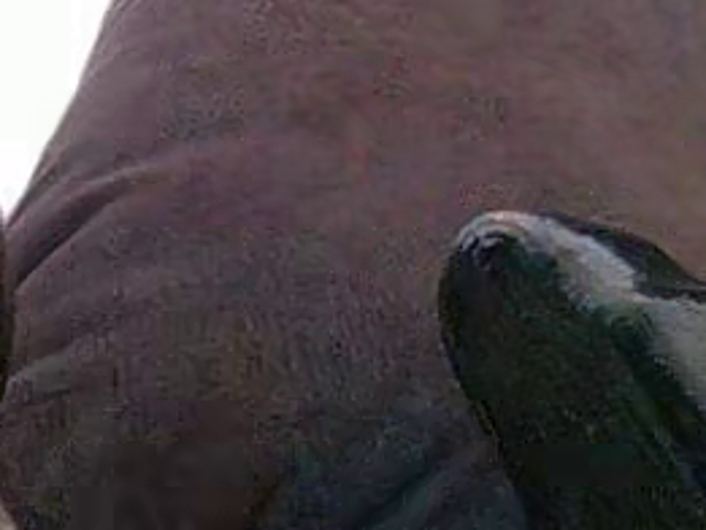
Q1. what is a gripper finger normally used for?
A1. it's used for grasping and holding objects.

Q2. Which object lies further away from the lens, the spot at 701,117 or the spot at 104,420?
A2. spot at 701,117

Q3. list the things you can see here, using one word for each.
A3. fabric, gripper

Q4. distance from camera to the spot at 217,360, in centimeters? A rough figure will do.
A4. 21

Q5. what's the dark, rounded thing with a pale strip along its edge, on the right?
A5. it looks like a finger of the gripper holding the camera.

Q6. Camera-to-spot at 312,523 range, in centimeters? A rough figure will do.
A6. 21

Q7. Who's closer to the camera, the point near 428,158 or the spot at 523,436?
A7. spot at 523,436

